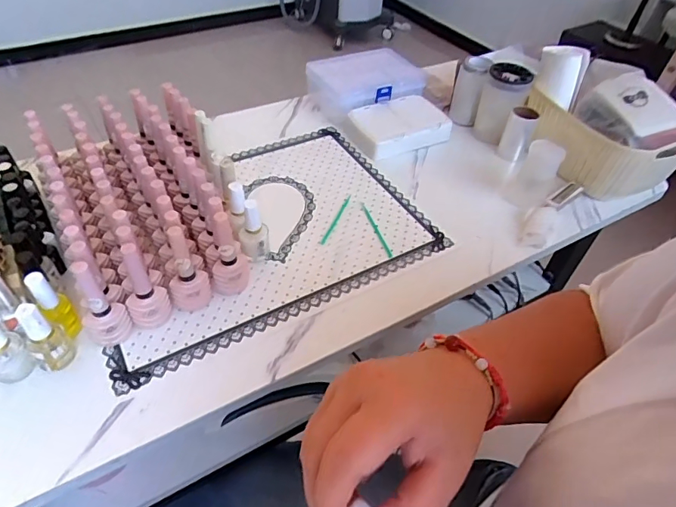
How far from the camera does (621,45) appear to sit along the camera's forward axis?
161.8cm

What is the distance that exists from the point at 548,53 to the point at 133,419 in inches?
25.51

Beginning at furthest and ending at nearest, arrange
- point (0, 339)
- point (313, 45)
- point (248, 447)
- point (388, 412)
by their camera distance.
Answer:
point (313, 45) → point (248, 447) → point (0, 339) → point (388, 412)

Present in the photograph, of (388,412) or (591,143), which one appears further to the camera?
(591,143)

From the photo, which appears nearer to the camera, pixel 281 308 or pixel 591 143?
pixel 281 308

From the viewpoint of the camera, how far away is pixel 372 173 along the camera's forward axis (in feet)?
2.097

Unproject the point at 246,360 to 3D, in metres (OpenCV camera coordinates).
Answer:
(-0.085, 0.099, 0.431)

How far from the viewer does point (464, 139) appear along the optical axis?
0.716 meters

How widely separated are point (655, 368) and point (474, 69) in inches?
20.73

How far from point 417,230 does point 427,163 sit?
0.150 meters

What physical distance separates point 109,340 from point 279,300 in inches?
6.37

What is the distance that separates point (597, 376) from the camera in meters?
0.300

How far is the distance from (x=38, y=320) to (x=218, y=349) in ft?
0.485

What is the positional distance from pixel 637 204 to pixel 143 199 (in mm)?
627

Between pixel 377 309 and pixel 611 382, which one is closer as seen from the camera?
pixel 611 382

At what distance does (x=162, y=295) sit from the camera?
438 mm

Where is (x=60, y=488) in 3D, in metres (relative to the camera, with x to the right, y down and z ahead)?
(-0.211, 0.179, 0.354)

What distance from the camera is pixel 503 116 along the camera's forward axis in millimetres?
675

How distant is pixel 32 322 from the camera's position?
372 mm

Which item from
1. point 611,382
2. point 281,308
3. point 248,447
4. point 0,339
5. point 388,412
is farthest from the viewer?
point 248,447

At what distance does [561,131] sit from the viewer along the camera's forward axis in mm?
606

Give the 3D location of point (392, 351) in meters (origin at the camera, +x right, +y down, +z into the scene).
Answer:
(0.077, 0.139, 0.657)

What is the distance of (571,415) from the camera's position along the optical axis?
0.297 metres
